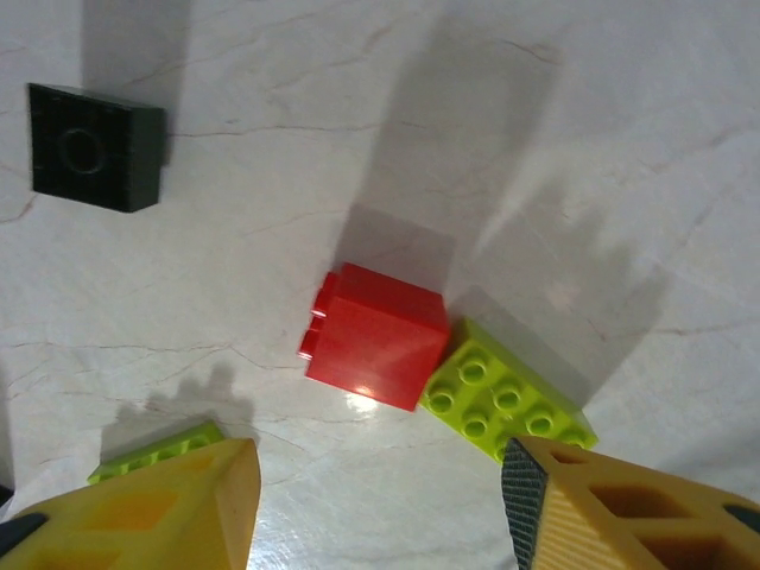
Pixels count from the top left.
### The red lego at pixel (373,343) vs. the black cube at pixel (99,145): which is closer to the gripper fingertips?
the red lego

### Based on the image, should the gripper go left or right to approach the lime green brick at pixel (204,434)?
left

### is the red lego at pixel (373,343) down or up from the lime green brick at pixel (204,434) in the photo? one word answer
up

